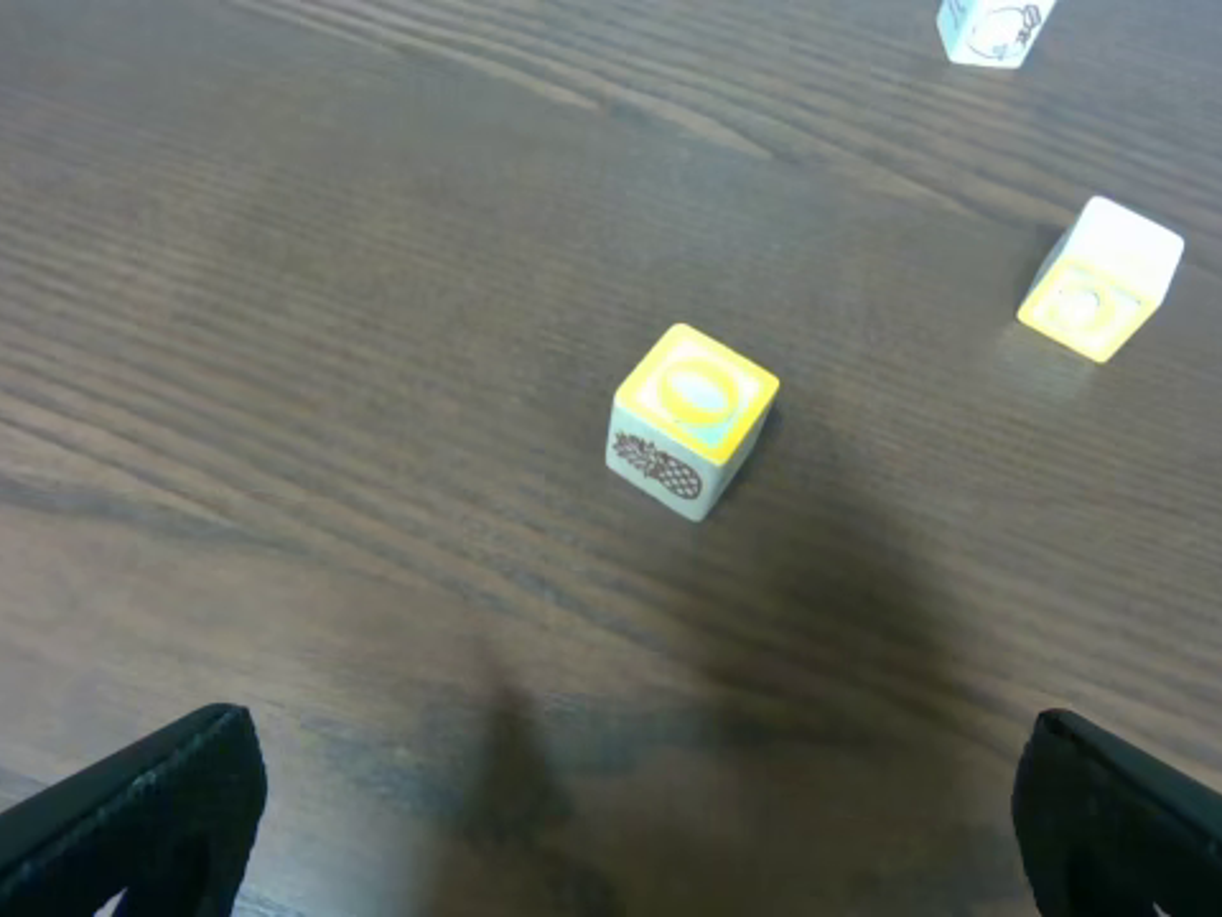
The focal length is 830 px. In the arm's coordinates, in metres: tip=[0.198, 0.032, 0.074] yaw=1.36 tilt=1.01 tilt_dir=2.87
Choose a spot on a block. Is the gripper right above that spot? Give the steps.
Block: at (696, 393)
Where the gripper would land: (581, 843)
Offset right in the picture: about 0.020 m
Offset up in the picture: about 0.092 m
Picture right, in the arm's axes = (cos(yaw), sin(yaw)) = (cos(1.36), sin(1.36)) = (0.209, 0.978)
Picture up, in the arm's axes = (-sin(yaw), cos(yaw)) = (-0.978, 0.209)
Move = offset right * picture right + offset up * picture up = 0.020 * (0.209, 0.978) + 0.092 * (-0.978, 0.209) = (-0.086, 0.039) m
Goal = tip + move = (0.198, 0.032) + (-0.086, 0.039) = (0.112, 0.071) m
Length of the move = sqrt((-0.086)^2 + 0.039^2) = 0.094 m
Lined up (within 0.02 m)? 0.094 >= 0.02, so no
